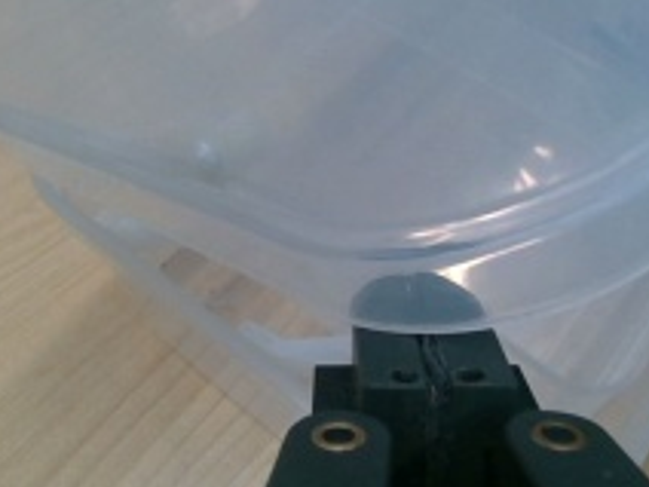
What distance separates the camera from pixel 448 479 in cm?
8.1

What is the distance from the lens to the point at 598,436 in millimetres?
73

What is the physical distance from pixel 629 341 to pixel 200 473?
17.5 centimetres

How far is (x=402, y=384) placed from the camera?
0.275ft

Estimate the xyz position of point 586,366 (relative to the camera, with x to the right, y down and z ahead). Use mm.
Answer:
(104, 49, 258)

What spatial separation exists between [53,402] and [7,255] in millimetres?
76

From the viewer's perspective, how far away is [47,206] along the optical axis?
30.8 centimetres

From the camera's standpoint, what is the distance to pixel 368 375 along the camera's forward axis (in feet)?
0.285

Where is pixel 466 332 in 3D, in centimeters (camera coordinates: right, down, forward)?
(2.2, 1.4, 10.3)

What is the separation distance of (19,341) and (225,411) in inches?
3.63

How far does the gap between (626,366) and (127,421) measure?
0.196 m

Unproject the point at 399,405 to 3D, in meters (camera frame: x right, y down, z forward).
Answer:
(0.010, 0.021, 0.083)

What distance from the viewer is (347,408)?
0.298 ft

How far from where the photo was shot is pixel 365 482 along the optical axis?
6.6 cm

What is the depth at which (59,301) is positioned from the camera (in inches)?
11.09

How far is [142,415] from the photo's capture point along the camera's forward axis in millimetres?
253
